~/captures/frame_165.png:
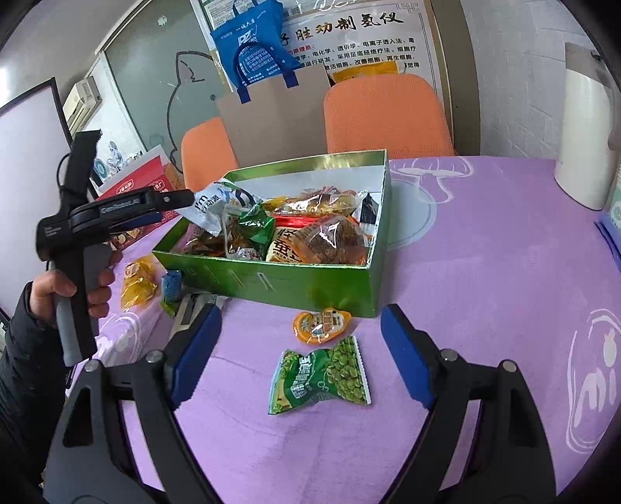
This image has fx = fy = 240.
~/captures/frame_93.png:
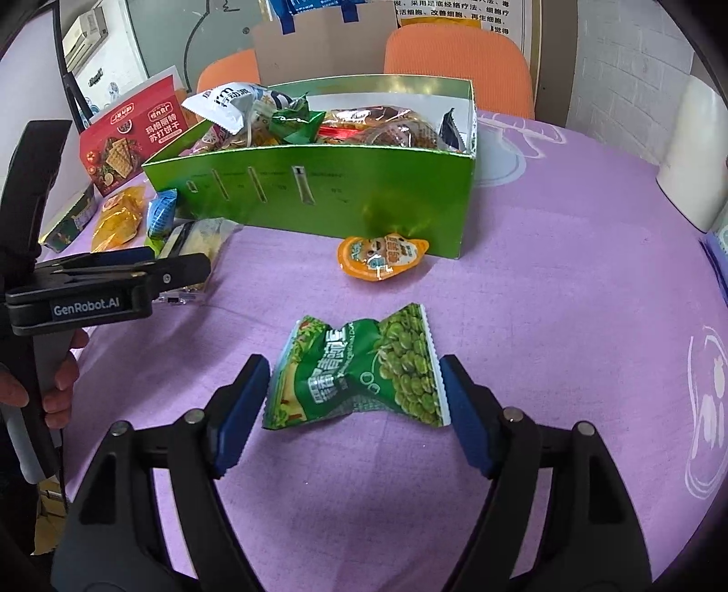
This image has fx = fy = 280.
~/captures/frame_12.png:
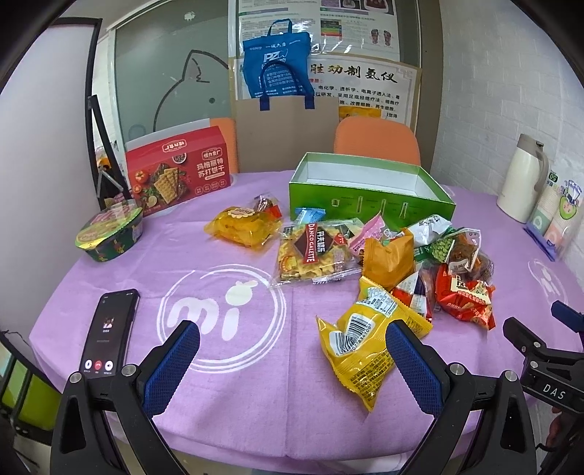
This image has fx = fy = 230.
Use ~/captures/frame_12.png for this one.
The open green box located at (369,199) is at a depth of 31.8 cm.
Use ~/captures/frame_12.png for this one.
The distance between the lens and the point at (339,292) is 24.8 cm.
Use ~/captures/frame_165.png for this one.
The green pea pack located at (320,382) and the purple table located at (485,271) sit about 18.6 cm from each other.
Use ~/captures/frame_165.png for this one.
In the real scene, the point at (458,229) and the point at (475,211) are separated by 4.9 cm, point to point.
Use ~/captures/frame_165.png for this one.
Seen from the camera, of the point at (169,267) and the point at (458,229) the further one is the point at (169,267).
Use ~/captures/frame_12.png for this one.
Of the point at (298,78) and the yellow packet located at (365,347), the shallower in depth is the yellow packet located at (365,347).
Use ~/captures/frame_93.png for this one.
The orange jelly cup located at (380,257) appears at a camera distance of 14.4 cm.
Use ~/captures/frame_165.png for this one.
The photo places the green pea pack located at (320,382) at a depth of 14.0 cm.
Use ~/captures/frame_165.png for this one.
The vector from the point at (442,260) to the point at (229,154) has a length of 88.1 cm.
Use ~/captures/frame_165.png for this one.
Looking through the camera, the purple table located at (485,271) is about 18.1 cm away.
